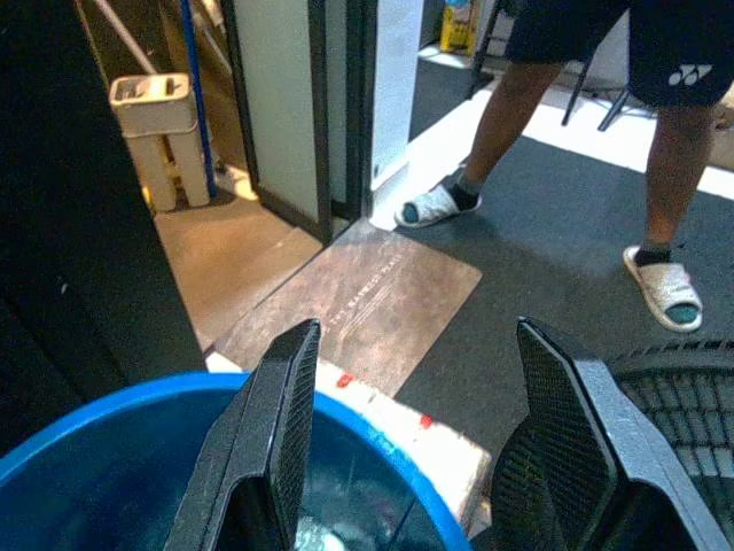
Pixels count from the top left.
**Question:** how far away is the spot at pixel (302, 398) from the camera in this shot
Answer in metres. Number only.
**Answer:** 0.09

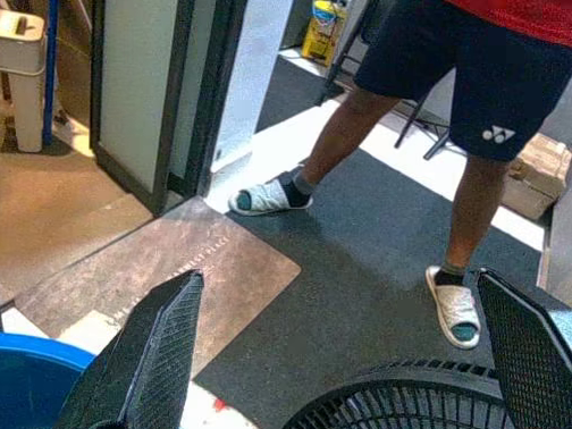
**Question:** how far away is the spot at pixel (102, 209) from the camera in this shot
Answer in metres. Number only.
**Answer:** 1.15

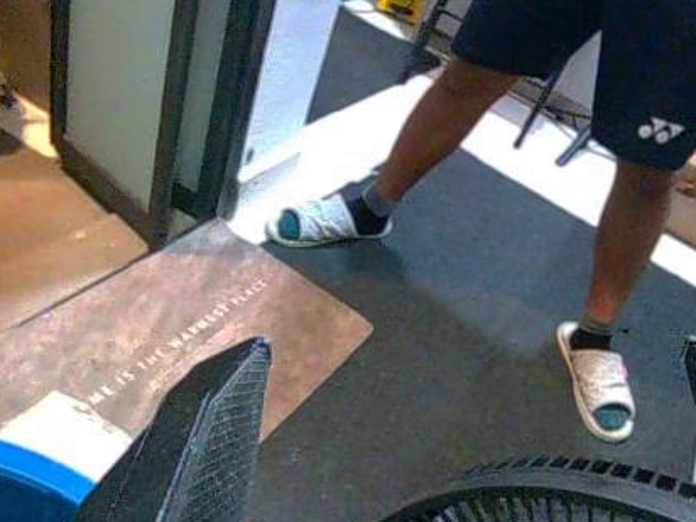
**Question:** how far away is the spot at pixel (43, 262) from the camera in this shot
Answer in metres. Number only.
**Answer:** 1.10

